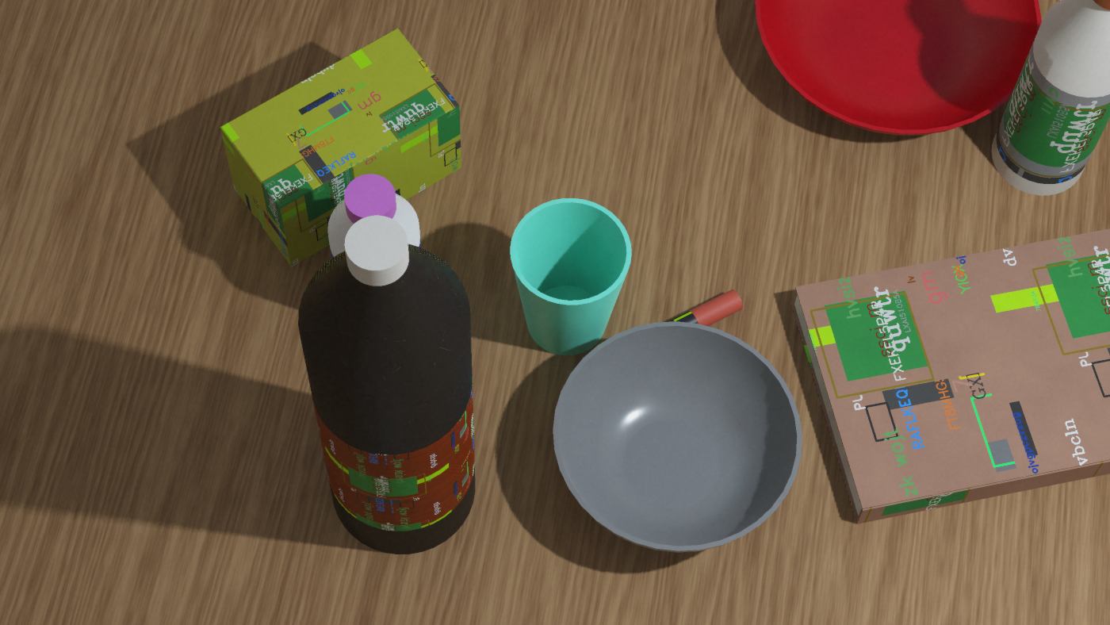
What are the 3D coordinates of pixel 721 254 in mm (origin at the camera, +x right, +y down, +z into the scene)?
(108, -38, 1326)

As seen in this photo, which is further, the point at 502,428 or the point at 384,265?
the point at 502,428

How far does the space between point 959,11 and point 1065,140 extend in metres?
0.160

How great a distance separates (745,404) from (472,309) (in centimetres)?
18.7

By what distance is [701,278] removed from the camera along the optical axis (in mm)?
1318

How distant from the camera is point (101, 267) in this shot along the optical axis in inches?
51.60

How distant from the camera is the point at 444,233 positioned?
1328 millimetres

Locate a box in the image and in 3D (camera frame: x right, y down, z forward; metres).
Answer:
(342, 140), at (-0.132, -0.107, 1.267)

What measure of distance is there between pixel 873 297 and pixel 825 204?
0.087 metres

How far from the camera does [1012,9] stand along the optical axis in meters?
1.385

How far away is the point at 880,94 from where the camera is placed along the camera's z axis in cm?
138.0

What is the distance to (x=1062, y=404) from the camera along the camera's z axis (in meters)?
1.258

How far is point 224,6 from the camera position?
140.4 cm

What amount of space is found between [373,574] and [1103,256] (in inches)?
19.93

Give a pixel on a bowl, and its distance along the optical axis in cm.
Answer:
(677,436), 126.3 cm

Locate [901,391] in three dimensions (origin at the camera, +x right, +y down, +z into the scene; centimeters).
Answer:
(21.4, 4.9, 125.9)

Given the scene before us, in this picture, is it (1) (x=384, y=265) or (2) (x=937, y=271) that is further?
(2) (x=937, y=271)

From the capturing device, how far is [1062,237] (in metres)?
1.311
